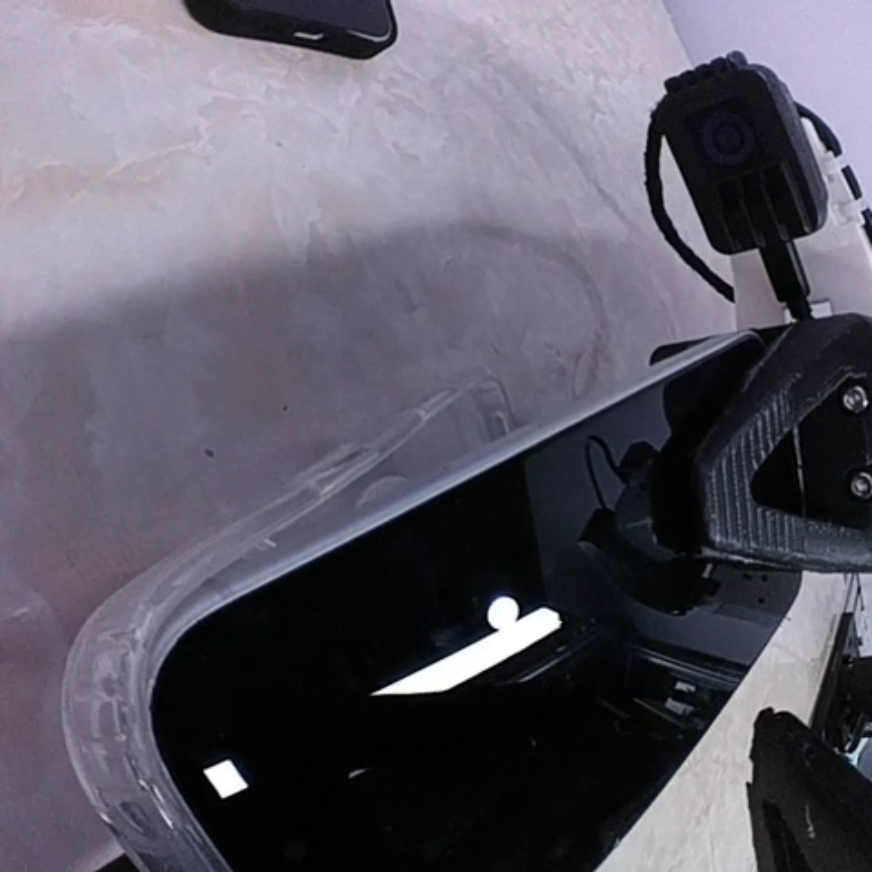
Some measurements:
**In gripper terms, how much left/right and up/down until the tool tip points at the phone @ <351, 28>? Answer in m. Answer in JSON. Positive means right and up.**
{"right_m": -0.053, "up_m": 0.127}

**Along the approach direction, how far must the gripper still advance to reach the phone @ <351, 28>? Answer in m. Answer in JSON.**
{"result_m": 0.137}

